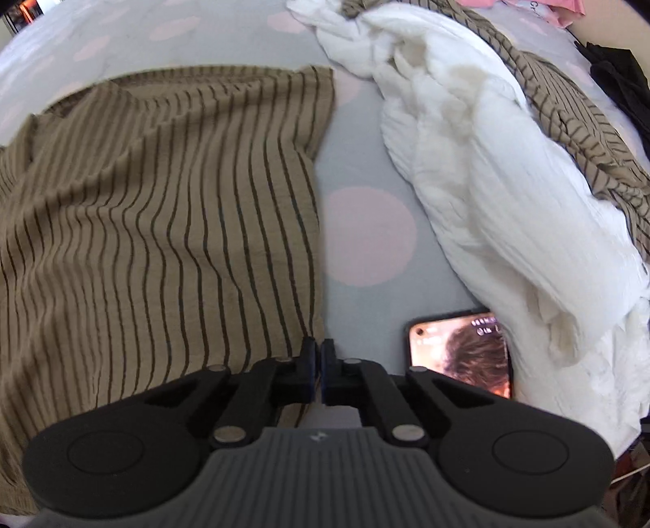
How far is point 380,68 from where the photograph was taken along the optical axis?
21.3 centimetres

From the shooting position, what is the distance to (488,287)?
173 mm

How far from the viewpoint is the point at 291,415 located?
155 millimetres

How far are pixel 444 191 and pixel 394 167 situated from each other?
44mm

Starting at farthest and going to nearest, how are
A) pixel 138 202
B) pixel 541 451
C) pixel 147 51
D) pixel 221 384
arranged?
pixel 147 51 > pixel 138 202 > pixel 221 384 > pixel 541 451

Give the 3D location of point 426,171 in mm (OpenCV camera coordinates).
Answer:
(70, -69, 188)

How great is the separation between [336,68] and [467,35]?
0.419 ft

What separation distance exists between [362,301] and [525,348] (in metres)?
0.114

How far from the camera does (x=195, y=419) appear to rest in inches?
2.39

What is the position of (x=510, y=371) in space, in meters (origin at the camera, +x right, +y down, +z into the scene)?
(0.122, 0.063, 0.161)

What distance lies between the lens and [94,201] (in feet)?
0.587

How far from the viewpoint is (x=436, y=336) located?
16.9cm

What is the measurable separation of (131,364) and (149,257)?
6.6 cm

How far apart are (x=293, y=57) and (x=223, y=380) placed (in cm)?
29.9

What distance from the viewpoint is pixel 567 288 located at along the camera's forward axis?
13.9cm

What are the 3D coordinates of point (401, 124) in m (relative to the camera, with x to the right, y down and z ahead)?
(0.059, -0.110, 0.199)

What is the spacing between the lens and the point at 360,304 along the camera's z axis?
0.182 m

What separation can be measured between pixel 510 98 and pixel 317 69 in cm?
16.1

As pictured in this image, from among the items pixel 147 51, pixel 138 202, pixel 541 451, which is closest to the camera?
pixel 541 451

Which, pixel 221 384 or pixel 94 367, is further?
pixel 94 367

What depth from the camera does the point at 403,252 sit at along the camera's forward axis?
19.2 centimetres

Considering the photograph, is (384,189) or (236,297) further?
(384,189)

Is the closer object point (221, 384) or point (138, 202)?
point (221, 384)
